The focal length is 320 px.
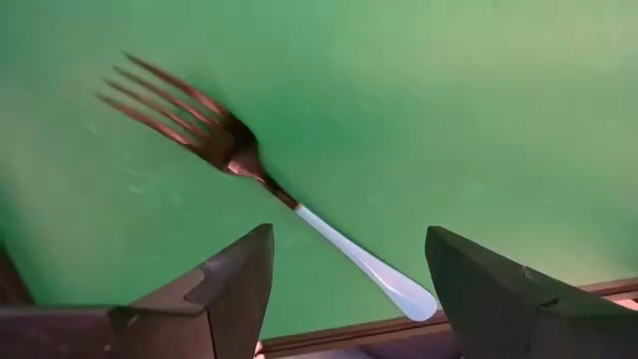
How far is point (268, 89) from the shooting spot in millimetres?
148

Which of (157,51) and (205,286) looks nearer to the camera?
(205,286)

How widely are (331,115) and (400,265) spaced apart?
0.324 ft

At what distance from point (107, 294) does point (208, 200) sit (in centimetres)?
8.7

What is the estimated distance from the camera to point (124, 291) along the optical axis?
18.4cm

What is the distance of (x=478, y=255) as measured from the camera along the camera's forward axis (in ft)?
0.265

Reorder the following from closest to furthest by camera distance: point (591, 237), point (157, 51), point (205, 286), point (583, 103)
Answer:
point (205, 286) → point (157, 51) → point (583, 103) → point (591, 237)

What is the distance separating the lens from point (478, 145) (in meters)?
0.166

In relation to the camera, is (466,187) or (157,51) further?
(466,187)

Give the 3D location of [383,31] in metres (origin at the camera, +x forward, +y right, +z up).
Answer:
(0.142, 0.027, 0.067)

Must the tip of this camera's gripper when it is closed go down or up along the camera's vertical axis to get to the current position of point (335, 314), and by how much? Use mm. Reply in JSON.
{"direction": "down", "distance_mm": 64}

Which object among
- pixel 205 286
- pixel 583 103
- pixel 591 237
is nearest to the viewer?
pixel 205 286

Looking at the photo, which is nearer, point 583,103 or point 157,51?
point 157,51

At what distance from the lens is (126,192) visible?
16.1 cm

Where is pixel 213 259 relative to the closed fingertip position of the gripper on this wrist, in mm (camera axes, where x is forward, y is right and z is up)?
(-32, -36, 0)

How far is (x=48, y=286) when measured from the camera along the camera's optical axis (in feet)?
0.590

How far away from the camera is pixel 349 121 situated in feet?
0.513

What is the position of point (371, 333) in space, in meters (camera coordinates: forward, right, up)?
(0.210, 0.032, -0.099)

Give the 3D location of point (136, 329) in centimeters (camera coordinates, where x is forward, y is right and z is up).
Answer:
(3.8, -2.2, -1.8)

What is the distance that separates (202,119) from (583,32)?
0.596 feet

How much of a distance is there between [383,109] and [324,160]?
0.038m

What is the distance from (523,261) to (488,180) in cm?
6.4

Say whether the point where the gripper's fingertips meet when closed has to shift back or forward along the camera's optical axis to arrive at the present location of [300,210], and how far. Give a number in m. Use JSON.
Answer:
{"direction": "forward", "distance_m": 0.061}

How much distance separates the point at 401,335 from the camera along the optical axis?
21.2 cm

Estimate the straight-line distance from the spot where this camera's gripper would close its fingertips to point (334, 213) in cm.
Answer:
6.6

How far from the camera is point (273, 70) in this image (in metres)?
0.145

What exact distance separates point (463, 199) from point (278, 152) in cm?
10.4
